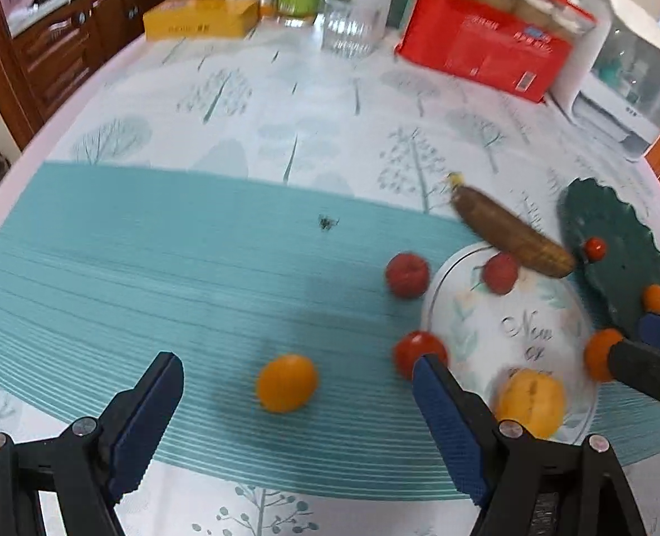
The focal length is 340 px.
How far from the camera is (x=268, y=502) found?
0.539ft

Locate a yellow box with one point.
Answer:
(199, 19)

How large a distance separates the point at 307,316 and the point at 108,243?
16.8cm

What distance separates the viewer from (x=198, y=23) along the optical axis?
41.5 centimetres

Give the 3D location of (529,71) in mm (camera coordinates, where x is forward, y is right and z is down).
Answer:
(427, 339, -319)

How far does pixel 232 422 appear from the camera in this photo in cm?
18.6

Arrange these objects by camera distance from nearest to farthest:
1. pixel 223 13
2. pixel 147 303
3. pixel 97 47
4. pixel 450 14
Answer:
pixel 147 303
pixel 450 14
pixel 223 13
pixel 97 47

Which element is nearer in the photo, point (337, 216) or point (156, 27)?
point (337, 216)

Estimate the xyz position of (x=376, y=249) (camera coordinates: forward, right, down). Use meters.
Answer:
(0.266, 0.037, -0.015)

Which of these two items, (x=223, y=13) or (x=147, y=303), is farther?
(x=223, y=13)

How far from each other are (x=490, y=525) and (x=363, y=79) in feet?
1.53

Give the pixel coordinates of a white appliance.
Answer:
(625, 74)

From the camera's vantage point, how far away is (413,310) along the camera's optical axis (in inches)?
9.59

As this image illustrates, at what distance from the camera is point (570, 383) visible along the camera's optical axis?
0.757 feet

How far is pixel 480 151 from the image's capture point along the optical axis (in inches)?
14.26

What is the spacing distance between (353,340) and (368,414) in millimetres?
51

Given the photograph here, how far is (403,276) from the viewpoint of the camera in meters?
0.23

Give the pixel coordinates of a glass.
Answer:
(346, 30)

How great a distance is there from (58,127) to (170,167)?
0.20 meters

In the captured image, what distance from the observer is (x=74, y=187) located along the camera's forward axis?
253 mm
